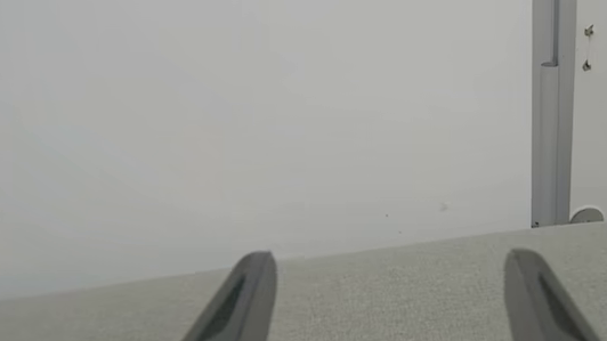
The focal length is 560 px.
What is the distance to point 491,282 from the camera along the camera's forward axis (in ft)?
1.29

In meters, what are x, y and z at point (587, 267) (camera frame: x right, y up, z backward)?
(0.209, -0.072, -0.395)

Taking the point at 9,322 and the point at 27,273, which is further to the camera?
the point at 27,273

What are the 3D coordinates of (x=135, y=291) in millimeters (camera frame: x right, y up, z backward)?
(-131, -96, -466)

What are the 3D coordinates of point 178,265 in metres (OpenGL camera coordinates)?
(-0.134, -0.103, -0.638)

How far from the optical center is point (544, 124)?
59.5 cm

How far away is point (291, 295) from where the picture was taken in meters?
0.41

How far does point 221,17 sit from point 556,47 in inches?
13.41

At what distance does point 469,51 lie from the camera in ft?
1.82

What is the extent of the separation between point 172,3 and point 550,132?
1.352ft

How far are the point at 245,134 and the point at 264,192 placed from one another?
6.7 cm

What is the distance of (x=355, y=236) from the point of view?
629 millimetres

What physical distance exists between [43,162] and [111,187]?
67 millimetres

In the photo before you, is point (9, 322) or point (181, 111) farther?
point (181, 111)

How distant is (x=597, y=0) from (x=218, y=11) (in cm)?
39.3

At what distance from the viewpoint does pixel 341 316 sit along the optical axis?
0.38m

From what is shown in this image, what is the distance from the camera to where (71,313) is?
1.471 ft

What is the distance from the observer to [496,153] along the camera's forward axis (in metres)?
0.59

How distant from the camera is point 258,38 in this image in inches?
21.66

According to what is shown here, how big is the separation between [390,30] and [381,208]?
0.19 meters

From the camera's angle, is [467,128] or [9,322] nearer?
[9,322]
